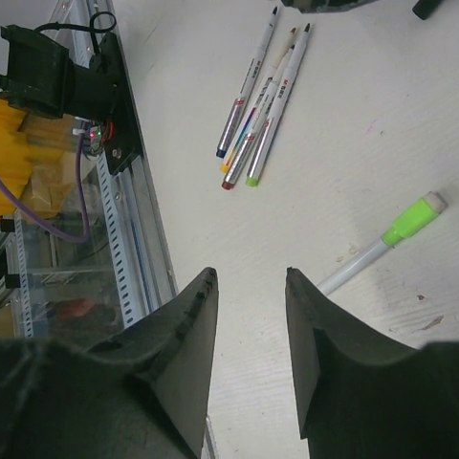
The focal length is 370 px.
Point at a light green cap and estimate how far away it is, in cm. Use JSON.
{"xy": [429, 206], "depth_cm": 21.7}
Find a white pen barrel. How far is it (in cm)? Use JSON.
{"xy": [379, 248], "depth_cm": 24.3}
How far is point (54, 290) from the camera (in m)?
0.649
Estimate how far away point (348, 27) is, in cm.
26.8
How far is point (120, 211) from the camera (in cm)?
48.2
